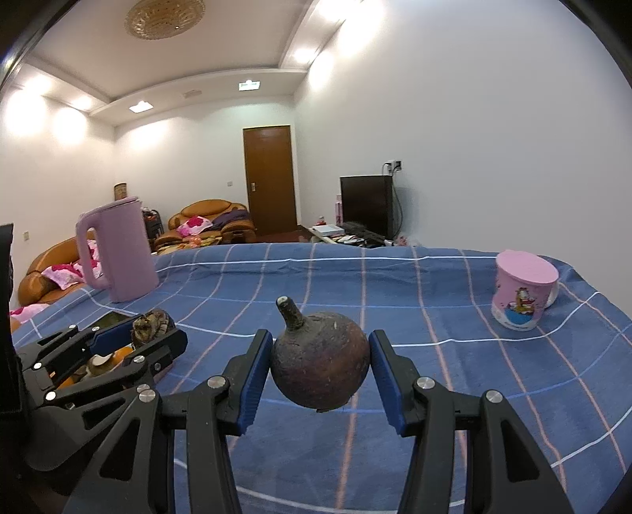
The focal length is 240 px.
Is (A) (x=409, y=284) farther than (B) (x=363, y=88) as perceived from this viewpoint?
No

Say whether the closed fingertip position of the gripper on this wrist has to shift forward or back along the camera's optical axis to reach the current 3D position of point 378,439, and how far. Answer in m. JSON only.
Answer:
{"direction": "forward", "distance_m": 0.021}

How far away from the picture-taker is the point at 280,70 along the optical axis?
269.8cm

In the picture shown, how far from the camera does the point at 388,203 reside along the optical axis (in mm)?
1532

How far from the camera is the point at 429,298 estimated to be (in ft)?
1.14

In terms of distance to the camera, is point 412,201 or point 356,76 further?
point 356,76

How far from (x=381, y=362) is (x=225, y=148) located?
4600mm

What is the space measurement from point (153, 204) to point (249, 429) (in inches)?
184.45

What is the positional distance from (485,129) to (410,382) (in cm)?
123.8

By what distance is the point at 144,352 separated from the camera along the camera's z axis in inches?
4.43

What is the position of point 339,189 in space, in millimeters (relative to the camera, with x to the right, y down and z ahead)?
(234, -940, 2637)

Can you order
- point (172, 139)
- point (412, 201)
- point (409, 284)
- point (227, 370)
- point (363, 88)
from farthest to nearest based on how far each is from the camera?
point (172, 139)
point (363, 88)
point (412, 201)
point (409, 284)
point (227, 370)

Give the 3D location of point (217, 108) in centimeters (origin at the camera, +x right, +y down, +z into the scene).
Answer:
(-186.2, -299.1, 340.8)

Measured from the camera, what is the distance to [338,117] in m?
2.23

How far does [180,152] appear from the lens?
345.3 centimetres

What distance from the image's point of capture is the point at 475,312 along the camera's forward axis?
29.9 cm

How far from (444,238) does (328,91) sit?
7.442ft

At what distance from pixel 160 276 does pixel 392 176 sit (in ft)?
4.78

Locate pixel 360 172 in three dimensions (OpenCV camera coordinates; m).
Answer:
(0.386, -0.920, 2.081)

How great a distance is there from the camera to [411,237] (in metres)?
1.57

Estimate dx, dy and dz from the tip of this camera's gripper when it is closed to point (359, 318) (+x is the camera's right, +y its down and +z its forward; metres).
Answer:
(0.054, 0.025, 0.192)

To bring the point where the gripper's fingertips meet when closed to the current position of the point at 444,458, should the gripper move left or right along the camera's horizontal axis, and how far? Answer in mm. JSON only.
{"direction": "right", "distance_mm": 30}

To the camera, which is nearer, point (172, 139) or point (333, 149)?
point (333, 149)

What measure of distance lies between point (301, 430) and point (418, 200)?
153.6 cm

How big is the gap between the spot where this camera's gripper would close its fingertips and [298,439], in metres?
0.10

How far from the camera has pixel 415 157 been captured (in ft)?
4.39

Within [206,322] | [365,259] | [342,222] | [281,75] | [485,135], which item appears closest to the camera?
[206,322]
